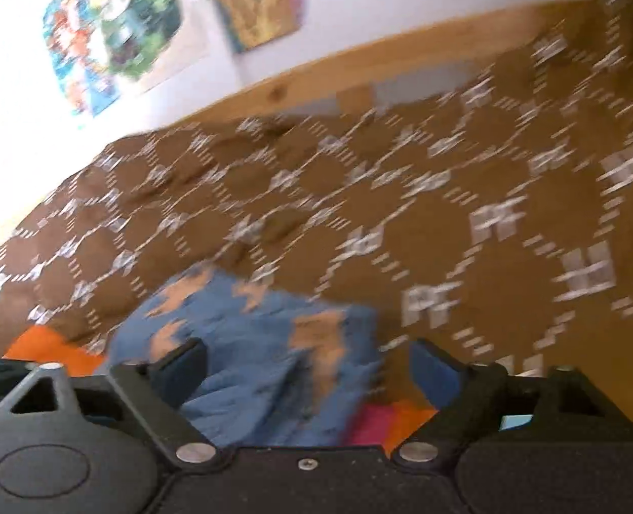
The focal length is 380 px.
Q: checking depth order, the pants at x=253, y=358 or the spot at pixel x=339, y=122 nearer the camera? Reply in plain English.
A: The pants at x=253, y=358 is closer.
Q: Can you tell if the spot at pixel x=117, y=172 is closer to the camera than the spot at pixel x=398, y=265? Reply YES or NO.
A: NO.
Q: Which is the more faraway one, the spot at pixel x=223, y=157 or the spot at pixel x=130, y=320? Reply in plain English.
A: The spot at pixel x=223, y=157 is the more distant one.
Q: how much farther is the spot at pixel x=208, y=149 compared to the spot at pixel x=430, y=289
Reply in plain English.
A: Approximately 25.6 centimetres.
Q: Distance, the spot at pixel x=130, y=320 to the pants at x=253, y=358? Reply in plain English.
A: Estimated: 14.2 centimetres.
Q: Kindly provide the distance between the spot at pixel x=430, y=289 and the spot at pixel x=223, y=157. Reply in plain English.
A: The distance is about 35.0 centimetres.
